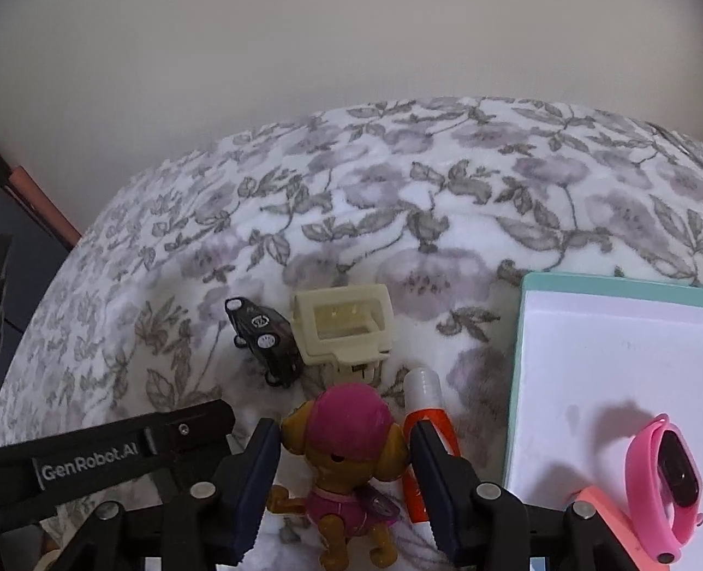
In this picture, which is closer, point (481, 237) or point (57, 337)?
point (481, 237)

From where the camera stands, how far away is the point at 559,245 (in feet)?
0.610

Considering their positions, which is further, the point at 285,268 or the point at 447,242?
the point at 285,268

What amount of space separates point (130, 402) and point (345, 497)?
0.719ft

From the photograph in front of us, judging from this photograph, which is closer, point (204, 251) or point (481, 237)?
point (481, 237)

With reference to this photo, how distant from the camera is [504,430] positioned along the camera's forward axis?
0.138 m

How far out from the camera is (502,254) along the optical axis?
199 mm

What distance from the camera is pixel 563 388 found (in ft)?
0.450

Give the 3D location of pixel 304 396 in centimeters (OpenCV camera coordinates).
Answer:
(-2.7, 6.3, 18.3)

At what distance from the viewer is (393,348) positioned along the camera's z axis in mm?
185

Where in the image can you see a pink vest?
[333, 510]

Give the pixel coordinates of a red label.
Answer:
(414, 495)

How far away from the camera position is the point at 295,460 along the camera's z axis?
0.161 metres

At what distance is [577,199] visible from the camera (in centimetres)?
20.7

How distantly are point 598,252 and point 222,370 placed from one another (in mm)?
264

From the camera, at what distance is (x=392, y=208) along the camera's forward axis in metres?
0.251

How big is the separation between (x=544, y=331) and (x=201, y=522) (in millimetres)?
174

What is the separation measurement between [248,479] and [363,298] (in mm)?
114

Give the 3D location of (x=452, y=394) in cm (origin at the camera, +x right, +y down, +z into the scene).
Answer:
(5.1, 5.4, 15.8)
